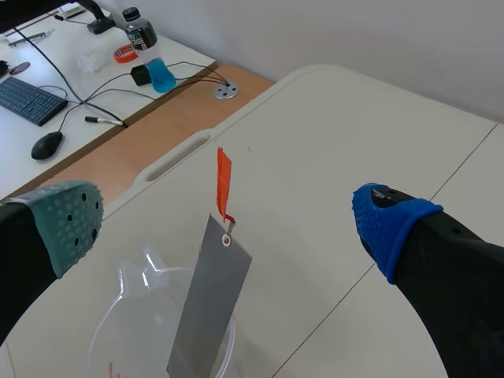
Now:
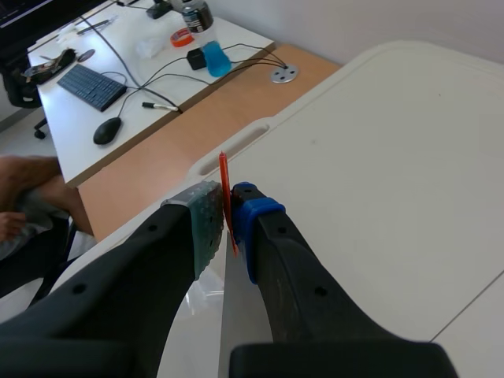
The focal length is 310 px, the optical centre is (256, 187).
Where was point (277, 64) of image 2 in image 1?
[220, 81]
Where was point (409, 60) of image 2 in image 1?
[326, 80]
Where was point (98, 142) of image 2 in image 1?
[37, 157]
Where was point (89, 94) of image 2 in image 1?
[25, 108]
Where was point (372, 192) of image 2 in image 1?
[296, 188]
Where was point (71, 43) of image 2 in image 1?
[2, 55]
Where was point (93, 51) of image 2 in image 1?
[28, 64]
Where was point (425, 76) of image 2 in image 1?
[339, 93]
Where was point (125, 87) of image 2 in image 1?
[66, 102]
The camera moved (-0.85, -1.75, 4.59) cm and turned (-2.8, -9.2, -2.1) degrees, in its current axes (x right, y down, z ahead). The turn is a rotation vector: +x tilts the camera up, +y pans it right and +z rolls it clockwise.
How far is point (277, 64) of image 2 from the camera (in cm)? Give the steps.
Same point in image 1: (220, 81)
Lens distortion: small
Corrected for the turn = (220, 81) rotated by (2.8, 9.2, 2.1) degrees = (274, 64)
Parallax in x = 274 − 277 = -3 px, too small to triangulate
Depth ≈ 83.5 cm
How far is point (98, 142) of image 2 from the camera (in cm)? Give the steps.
Same point in image 1: (37, 157)
Lens distortion: small
Corrected for the turn = (37, 157) rotated by (2.8, 9.2, 2.1) degrees = (105, 139)
Parallax in x = 105 − 98 = 7 px, too small to triangulate
Depth ≈ 83.3 cm
